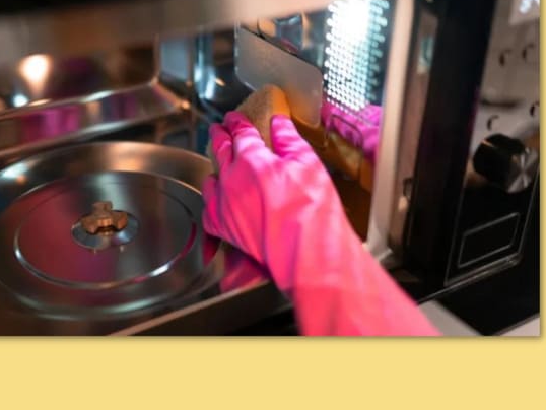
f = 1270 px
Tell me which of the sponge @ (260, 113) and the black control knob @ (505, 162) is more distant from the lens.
It would be the sponge.
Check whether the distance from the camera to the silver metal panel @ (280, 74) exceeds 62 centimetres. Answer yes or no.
Yes
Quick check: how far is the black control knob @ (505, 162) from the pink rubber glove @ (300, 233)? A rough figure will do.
About 16 centimetres.
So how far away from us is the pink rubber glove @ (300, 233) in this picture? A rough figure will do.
89 centimetres or so.
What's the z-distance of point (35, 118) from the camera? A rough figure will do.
I'd say 116 centimetres.
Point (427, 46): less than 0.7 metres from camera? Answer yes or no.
No
